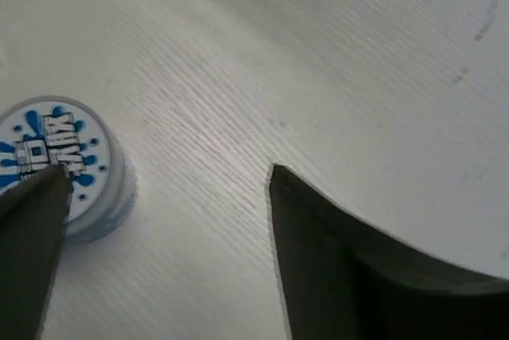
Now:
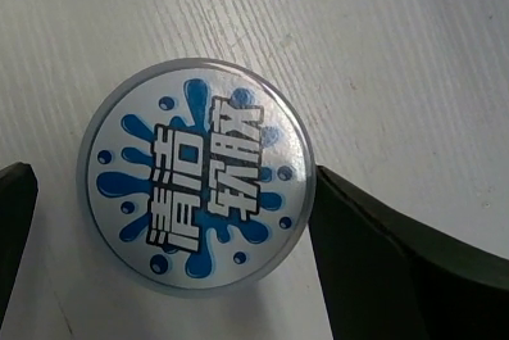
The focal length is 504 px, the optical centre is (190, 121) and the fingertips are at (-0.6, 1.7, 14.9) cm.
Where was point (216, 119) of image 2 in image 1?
[47, 127]
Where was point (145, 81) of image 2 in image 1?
[3, 121]
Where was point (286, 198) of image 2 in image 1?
[99, 155]
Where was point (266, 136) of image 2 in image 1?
[77, 126]
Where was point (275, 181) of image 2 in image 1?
[89, 148]
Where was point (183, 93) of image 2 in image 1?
[25, 120]
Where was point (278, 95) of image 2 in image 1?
[78, 103]
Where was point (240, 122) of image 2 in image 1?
[60, 124]
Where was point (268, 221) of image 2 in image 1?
[92, 171]
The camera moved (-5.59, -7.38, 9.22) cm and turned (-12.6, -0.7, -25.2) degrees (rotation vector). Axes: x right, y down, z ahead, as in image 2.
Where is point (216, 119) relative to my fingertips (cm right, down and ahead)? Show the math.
Match in image 1: (47, 127)
Lens distortion: small
With the camera's turn undone = (47, 127) rotated by (12.6, 0.7, 25.2) degrees = (85, -45)
Shift in y = -45 − 119 = -164 px
Pixels from centre = -45 − 121 = -166 px
Depth = (focal length × move down − pixels from centre × move ahead) ÷ shift = (504 × (-7.38) − (-166) × 9.22) ÷ (-164) = (-3719.52 − (-1530.52)) ÷ (-164) = -2189 ÷ (-164) = 13.3 cm
Right of the camera = (x − centre x) × depth ÷ focal length = (216 − 190) × 13.3 ÷ 504 = 0.7 cm
Down from the camera = (y − centre y) × depth ÷ focal length = (119 − 121) × 13.3 ÷ 504 = -0.1 cm
From the fingertips = (right, down, depth) − fingertips = (0.7, -0.1, 13.3) − (-0.6, 1.7, 14.9) = (1.3, -1.8, -1.6) cm
Between the fingers? no
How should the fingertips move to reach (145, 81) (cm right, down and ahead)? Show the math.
Match in image 1: (3, 121)
Lens distortion: small
With the camera's turn undone = (3, 121) rotated by (12.6, 0.7, 25.2) degrees = (45, -70)
Shift in y = -70 − 81 = -151 px
Pixels from centre = -70 − 121 = -191 px
Depth = (focal length × move down − pixels from centre × move ahead) ÷ shift = (504 × (-7.38) − (-191) × 9.22) ÷ (-151) = (-3719.52 − (-1761.02)) ÷ (-151) = -1958.5 ÷ (-151) = 13.0 cm
Right of the camera = (x − centre x) × depth ÷ focal length = (145 − 190) × 13.0 ÷ 504 = -1.2 cm
Down from the camera = (y − centre y) × depth ÷ focal length = (81 − 121) × 13.0 ÷ 504 = -1.0 cm
From the fingertips = (right, down, depth) − fingertips = (-1.2, -1.0, 13.0) − (-0.6, 1.7, 14.9) = (-0.6, -2.7, -1.9) cm
Between the fingers? no
